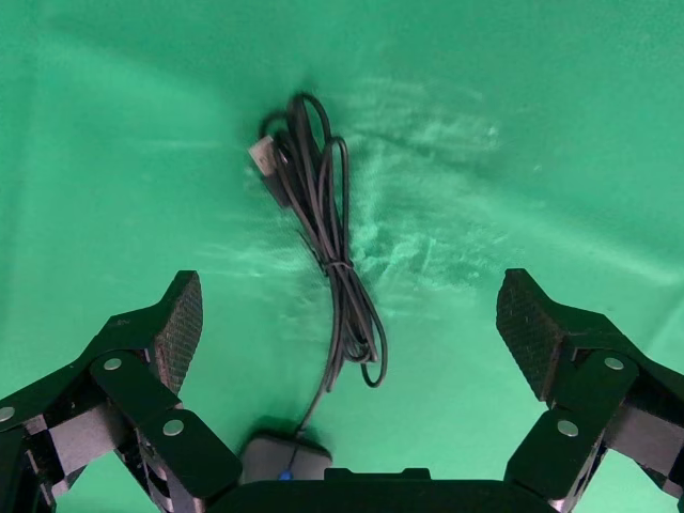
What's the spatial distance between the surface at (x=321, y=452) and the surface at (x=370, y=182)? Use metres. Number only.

0.158

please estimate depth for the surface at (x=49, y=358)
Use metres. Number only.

0.232

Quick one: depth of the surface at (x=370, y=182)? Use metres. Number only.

0.223

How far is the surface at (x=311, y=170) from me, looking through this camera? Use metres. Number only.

0.207

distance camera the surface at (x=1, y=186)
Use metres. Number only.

0.202

